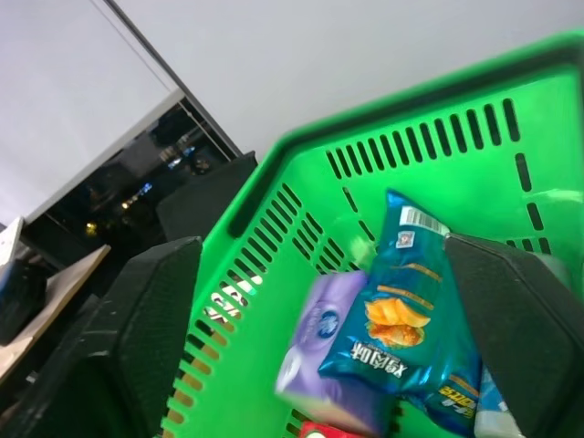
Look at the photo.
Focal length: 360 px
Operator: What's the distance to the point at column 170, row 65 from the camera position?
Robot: 0.923 m
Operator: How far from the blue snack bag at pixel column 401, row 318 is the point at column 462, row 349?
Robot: 0.043 m
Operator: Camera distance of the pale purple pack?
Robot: 0.279 m
